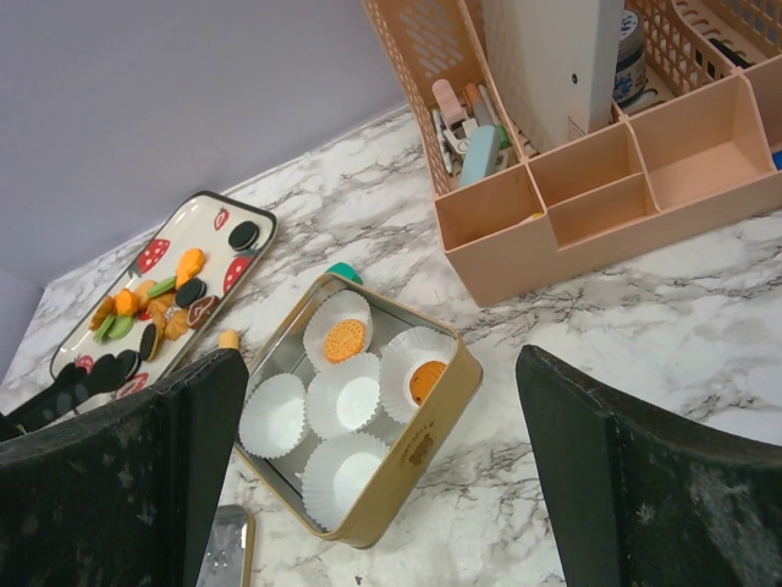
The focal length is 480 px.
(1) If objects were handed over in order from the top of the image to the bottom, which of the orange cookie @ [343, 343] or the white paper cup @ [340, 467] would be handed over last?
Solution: the white paper cup
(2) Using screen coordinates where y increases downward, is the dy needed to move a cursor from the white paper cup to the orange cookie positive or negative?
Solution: negative
